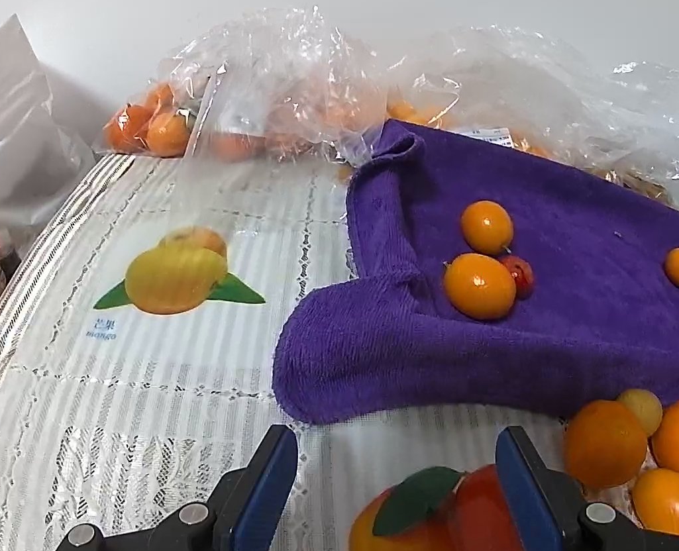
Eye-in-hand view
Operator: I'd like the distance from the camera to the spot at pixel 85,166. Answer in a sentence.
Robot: The image puts the spot at pixel 85,166 at a depth of 37.6 cm.
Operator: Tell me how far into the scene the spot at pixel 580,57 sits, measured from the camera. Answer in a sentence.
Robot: The spot at pixel 580,57 appears at a camera distance of 30.4 cm.
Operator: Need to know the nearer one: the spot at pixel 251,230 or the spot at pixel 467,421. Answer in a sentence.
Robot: Looking at the spot at pixel 251,230 and the spot at pixel 467,421, what sits nearer the lens is the spot at pixel 467,421.
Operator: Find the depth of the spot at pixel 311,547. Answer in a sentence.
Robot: The spot at pixel 311,547 lies at roughly 11.4 cm from the camera.
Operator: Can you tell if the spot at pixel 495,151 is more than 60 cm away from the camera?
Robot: No.
